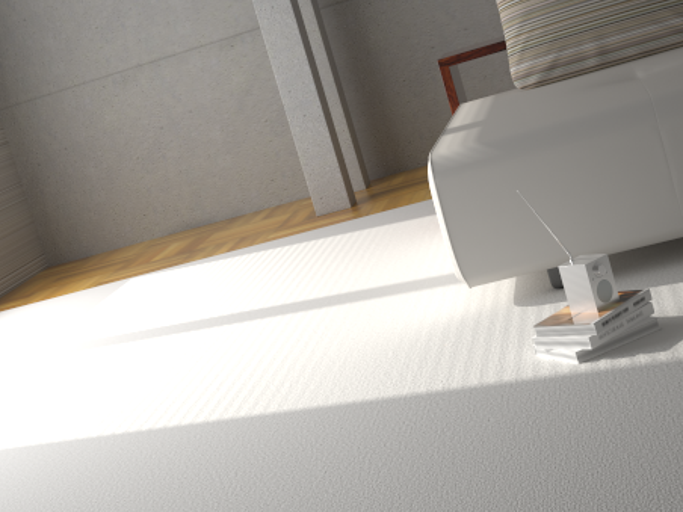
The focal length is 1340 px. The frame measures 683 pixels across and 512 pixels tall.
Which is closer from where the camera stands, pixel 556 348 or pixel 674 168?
pixel 556 348

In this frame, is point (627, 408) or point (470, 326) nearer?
point (627, 408)

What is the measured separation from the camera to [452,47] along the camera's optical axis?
26.3 feet

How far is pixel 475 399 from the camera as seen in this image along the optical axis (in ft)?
11.2

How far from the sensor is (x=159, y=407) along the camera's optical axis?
4222mm

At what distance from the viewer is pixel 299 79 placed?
7.24 meters

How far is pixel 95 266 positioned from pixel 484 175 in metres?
4.37

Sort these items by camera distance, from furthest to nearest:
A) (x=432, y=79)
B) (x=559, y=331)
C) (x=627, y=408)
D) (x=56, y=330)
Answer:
(x=432, y=79) → (x=56, y=330) → (x=559, y=331) → (x=627, y=408)

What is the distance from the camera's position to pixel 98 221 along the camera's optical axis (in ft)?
28.2

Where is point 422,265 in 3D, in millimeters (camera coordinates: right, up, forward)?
(309, -34, 5261)

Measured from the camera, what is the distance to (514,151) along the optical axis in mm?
4124

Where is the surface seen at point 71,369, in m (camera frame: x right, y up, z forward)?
(-1.06, -0.45, 5.20)

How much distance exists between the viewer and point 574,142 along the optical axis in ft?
13.4

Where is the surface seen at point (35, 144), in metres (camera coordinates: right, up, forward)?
(-1.99, 0.73, 8.55)

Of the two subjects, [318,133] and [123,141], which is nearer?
[318,133]

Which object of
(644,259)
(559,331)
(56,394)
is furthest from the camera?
(56,394)

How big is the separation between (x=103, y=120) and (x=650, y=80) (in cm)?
475

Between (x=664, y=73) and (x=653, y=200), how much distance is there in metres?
0.65

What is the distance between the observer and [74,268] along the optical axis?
8285 mm

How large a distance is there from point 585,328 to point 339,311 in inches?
60.2

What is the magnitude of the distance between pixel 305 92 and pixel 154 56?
148 cm

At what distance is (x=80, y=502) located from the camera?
347cm

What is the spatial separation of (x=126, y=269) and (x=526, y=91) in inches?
120
